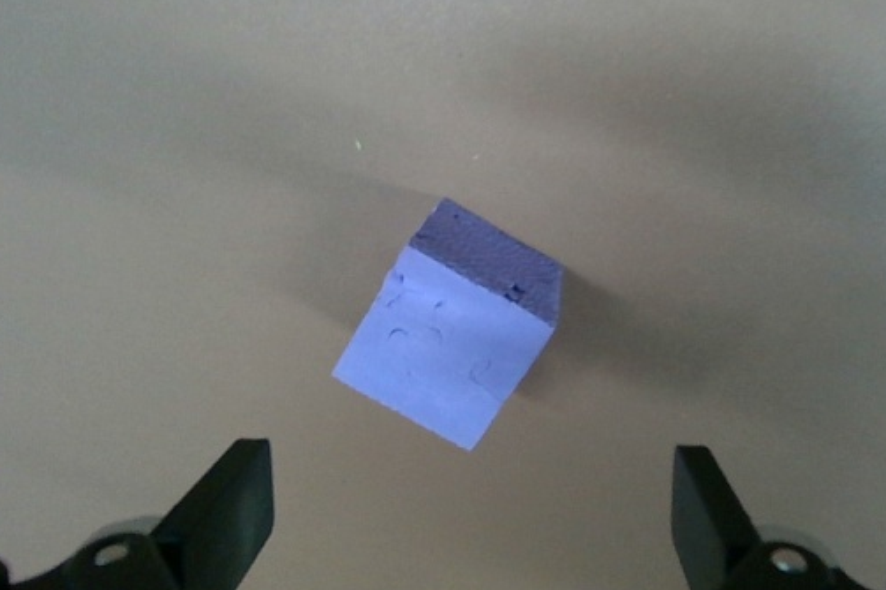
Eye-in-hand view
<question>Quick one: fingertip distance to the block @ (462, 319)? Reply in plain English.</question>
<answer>The distance from the fingertips to the block @ (462, 319) is 0.079 metres.</answer>
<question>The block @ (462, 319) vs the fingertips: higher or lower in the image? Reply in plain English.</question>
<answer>The block @ (462, 319) is higher in the image.</answer>
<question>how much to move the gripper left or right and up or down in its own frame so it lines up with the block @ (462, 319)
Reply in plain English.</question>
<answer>The in-plane displacement from the gripper axis to the block @ (462, 319) amounts to 0.008 metres left and 0.022 metres up.</answer>
